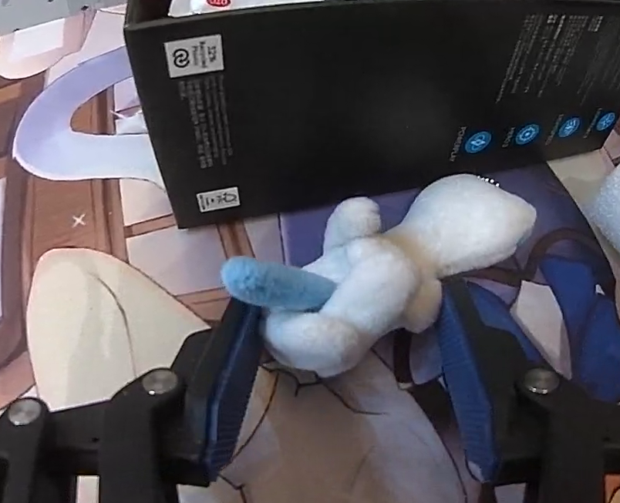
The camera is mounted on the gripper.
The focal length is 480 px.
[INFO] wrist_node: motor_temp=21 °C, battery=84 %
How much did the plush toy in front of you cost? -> I can't tell what the plush toy cost from this photo.
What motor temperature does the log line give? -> 21 °C
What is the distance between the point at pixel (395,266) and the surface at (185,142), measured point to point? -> 63mm.
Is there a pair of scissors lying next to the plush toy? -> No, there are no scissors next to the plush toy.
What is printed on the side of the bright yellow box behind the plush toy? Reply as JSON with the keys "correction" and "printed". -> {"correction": "The box behind the plush toy is black, not yellow.", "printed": "small text, white labels and a row of blue round icons"}
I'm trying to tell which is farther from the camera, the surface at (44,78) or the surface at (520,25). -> The surface at (44,78).
